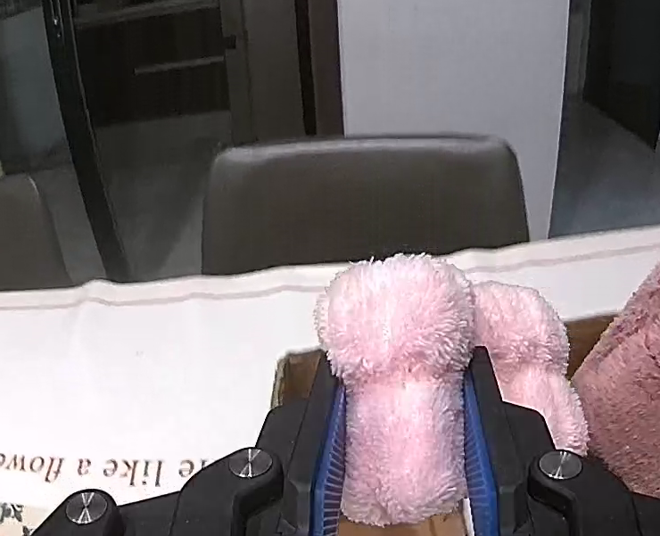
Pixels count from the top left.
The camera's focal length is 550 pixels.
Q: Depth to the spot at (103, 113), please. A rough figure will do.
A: 313 cm
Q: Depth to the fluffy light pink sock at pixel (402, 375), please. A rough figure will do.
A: 9 cm
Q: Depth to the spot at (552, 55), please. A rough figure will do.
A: 124 cm
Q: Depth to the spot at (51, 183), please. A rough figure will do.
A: 154 cm
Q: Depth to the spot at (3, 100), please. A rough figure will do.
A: 138 cm
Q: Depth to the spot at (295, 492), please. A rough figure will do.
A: 8 cm
